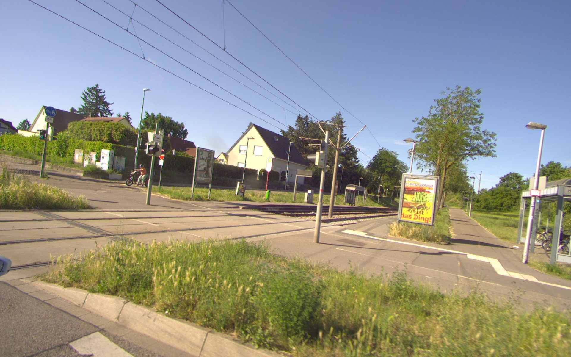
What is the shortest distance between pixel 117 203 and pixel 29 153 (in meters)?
27.2

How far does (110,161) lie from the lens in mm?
22959

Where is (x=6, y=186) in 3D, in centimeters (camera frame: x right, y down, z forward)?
(-939, 0, 985)

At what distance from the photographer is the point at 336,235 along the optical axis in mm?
11448

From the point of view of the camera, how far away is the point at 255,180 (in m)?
41.3

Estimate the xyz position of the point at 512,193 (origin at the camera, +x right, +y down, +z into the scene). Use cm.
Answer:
(5657, 166, 7359)

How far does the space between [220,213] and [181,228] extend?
5.53 m

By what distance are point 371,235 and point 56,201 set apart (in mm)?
11297

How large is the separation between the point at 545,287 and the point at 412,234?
5260mm

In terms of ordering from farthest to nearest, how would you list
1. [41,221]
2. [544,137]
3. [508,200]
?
[508,200] → [544,137] → [41,221]

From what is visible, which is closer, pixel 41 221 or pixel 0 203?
pixel 41 221

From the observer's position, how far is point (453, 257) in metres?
9.57

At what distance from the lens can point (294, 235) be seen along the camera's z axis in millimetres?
10079

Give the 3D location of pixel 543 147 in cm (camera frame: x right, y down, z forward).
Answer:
(855, -125, 977)

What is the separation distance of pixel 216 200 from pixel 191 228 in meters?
10.2

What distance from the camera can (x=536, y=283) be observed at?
721 centimetres

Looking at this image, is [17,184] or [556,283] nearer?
[556,283]

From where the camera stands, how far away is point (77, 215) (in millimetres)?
8429

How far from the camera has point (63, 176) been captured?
20391 millimetres

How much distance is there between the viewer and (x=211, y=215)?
41.4ft

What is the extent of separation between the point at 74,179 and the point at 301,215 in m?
15.5

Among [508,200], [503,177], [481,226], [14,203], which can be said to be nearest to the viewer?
[14,203]

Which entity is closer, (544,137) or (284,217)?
(544,137)
